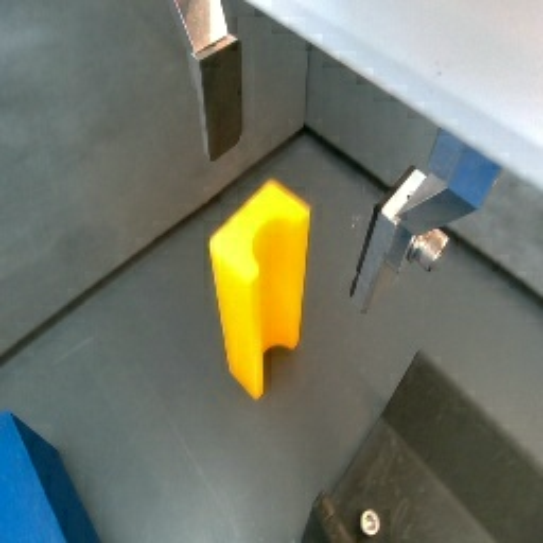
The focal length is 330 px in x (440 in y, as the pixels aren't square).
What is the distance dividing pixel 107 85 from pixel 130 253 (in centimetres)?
10.5

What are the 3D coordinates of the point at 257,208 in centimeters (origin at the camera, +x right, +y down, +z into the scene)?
(-0.4, -2.6, 17.5)

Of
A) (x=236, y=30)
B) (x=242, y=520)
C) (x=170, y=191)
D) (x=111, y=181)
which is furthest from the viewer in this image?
(x=236, y=30)

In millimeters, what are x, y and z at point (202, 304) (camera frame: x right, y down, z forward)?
(-51, 19, 269)

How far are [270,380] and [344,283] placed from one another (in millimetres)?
90

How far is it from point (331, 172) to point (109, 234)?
218 mm

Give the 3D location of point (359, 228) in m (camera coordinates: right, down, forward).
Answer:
(0.087, -0.032, 0.307)

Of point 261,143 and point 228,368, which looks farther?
point 261,143

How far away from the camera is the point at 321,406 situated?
0.744 ft

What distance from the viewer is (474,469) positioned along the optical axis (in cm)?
18.6

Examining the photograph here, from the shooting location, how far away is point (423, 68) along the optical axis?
65 millimetres

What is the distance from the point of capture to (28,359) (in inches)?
9.74

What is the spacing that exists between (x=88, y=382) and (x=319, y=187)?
0.240m

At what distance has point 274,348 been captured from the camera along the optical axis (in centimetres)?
24.8

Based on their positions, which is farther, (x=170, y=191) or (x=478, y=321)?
(x=170, y=191)

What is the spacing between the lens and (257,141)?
1.122ft

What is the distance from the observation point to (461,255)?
288 millimetres

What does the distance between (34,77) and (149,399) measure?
0.201 meters

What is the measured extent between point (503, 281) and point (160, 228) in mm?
295

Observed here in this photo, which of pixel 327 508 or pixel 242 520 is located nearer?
pixel 327 508

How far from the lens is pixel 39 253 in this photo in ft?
0.822

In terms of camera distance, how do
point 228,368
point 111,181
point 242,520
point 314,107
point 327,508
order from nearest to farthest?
point 327,508 < point 242,520 < point 228,368 < point 111,181 < point 314,107

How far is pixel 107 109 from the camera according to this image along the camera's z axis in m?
0.272
